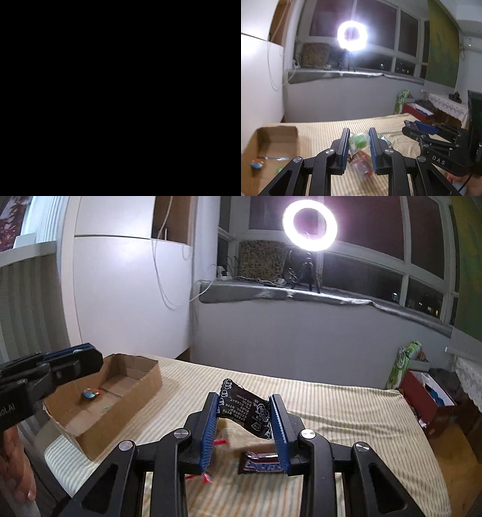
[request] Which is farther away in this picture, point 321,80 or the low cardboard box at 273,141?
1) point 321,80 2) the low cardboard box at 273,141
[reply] 1
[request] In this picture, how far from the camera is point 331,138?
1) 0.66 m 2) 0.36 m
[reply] 2
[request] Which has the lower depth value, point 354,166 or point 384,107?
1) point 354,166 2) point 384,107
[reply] 1
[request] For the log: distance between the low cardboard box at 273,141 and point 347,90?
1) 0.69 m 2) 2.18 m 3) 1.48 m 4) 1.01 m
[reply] 1
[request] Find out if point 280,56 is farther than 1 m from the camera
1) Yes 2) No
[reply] 2
